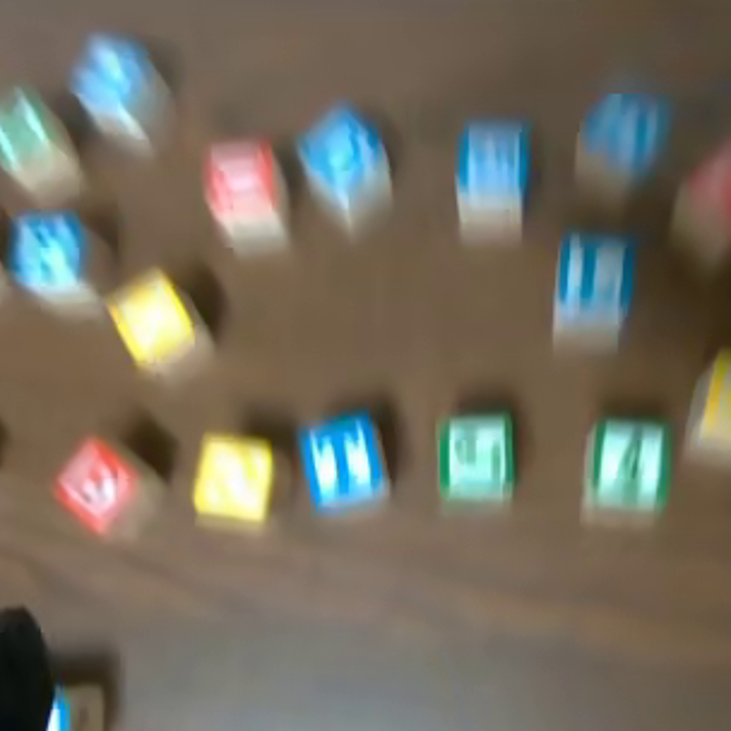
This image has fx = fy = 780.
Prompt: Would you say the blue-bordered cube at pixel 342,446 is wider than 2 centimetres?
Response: Yep.

